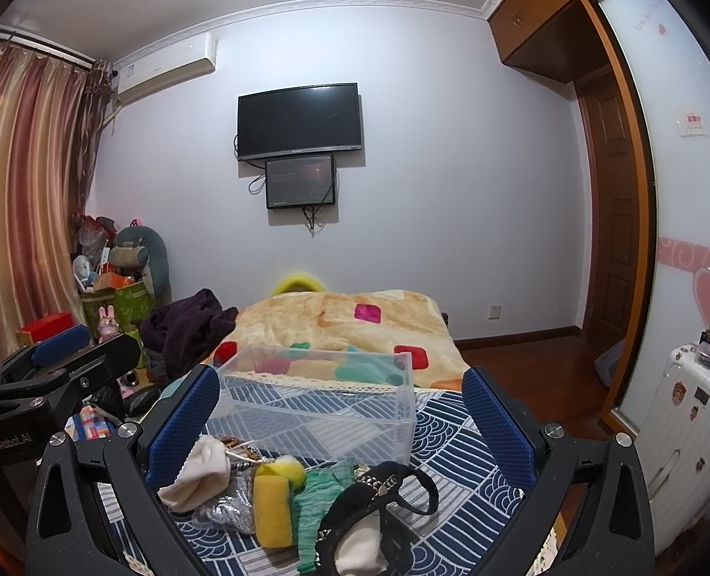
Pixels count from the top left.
I'd like to know which is nearer the camera: the spot at (534, 136) or the spot at (278, 316).
A) the spot at (278, 316)
B) the spot at (534, 136)
Answer: A
I'd like to know which is nearer the camera: the spot at (284, 294) or the spot at (258, 59).
A) the spot at (258, 59)
B) the spot at (284, 294)
Answer: B
i need the depth for the spot at (428, 67)
A) 3.0 ft
B) 4.6 ft
Answer: B
